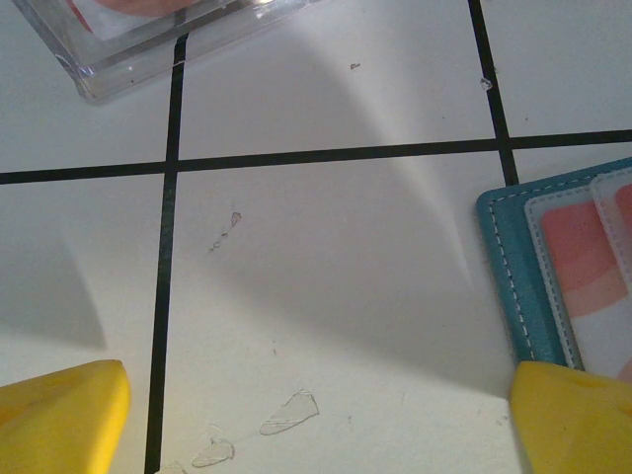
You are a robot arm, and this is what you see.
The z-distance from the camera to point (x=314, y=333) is 4.0 in.
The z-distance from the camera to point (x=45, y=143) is 4.9 in.
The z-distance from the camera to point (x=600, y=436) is 2.7 in.
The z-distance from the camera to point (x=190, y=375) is 4.0 in.
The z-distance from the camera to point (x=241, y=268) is 4.3 in.
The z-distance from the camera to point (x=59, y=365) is 4.1 in.
